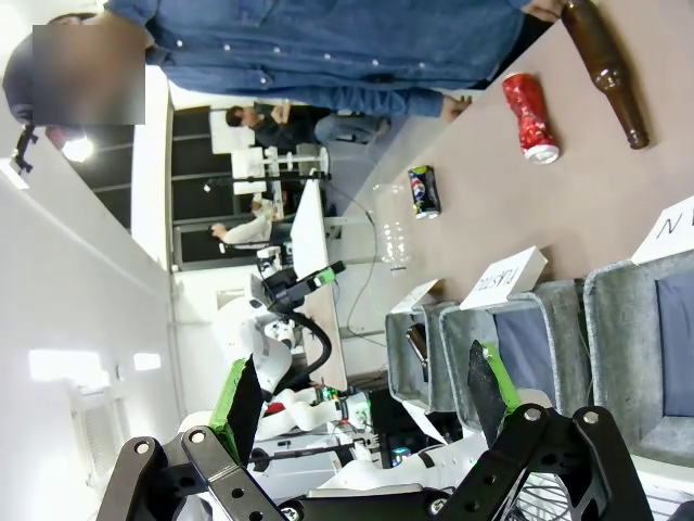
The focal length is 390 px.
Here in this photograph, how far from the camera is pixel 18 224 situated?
1642 mm

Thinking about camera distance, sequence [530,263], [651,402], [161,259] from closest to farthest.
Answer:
[651,402], [530,263], [161,259]

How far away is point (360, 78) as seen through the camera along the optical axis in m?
0.662

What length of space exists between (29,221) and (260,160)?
2537 millimetres

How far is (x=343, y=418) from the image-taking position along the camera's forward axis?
1.996m

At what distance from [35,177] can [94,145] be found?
317.8cm

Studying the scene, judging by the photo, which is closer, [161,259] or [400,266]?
[400,266]

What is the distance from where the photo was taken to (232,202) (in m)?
5.361

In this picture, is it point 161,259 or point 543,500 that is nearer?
point 543,500

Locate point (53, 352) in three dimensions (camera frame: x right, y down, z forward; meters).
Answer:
(-1.748, 0.510, 1.882)

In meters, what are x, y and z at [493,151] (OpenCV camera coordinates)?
(0.253, -0.198, 0.631)

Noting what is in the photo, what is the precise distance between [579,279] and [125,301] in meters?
3.698

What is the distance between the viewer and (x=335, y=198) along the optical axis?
12.740ft

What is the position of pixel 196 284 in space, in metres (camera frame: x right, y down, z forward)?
(-2.013, 0.243, 5.106)

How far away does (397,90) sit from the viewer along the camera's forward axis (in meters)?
0.722

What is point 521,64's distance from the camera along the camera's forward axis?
520 mm

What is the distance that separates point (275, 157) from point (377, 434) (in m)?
3.020

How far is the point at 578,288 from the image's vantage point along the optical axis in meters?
0.452

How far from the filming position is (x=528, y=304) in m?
0.543

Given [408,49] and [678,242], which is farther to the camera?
[408,49]

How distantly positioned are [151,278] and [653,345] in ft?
15.350

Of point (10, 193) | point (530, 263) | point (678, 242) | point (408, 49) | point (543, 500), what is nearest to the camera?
point (678, 242)

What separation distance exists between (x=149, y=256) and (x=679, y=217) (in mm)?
4799
